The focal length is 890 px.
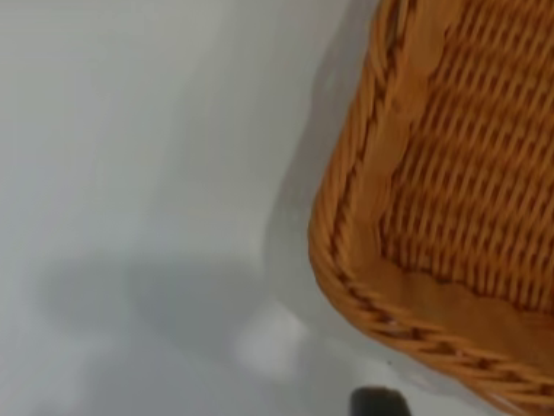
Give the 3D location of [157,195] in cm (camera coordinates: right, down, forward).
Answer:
(-5.5, -0.6, 41.0)

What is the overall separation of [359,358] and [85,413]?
0.127m

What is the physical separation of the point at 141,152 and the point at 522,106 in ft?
0.582

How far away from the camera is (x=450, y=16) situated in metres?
0.416

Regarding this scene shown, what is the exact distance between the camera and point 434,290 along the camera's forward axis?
15.22 inches

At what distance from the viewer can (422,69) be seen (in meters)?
0.387

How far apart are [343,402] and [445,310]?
0.073m

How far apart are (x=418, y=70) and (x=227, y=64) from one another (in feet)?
0.308

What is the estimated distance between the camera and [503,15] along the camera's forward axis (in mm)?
422

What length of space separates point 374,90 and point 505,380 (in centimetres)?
11.6

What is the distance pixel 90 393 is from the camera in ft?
1.302

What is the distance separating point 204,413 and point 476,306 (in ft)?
0.428

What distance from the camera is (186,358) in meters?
0.402

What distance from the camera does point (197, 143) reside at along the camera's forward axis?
41.4 cm

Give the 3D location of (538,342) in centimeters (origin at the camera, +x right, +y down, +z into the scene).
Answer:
(11.0, 5.7, 37.4)

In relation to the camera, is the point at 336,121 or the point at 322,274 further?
the point at 336,121

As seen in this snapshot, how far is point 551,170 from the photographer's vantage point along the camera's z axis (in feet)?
1.353

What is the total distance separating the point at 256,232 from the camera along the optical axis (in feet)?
1.351

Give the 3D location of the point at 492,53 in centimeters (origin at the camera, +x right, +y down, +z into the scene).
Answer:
(10.0, -7.2, 42.1)
